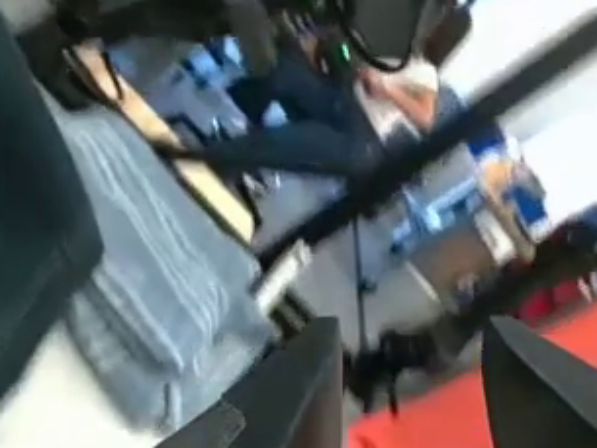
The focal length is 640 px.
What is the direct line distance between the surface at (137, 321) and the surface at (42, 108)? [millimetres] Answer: Roughly 238 mm.
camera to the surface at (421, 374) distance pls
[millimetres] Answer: Roughly 948 mm.
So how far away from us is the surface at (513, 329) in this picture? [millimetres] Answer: Roughly 96 mm.
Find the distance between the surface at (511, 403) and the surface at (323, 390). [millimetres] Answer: Roughly 28 mm.
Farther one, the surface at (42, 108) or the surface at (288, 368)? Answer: The surface at (42, 108).
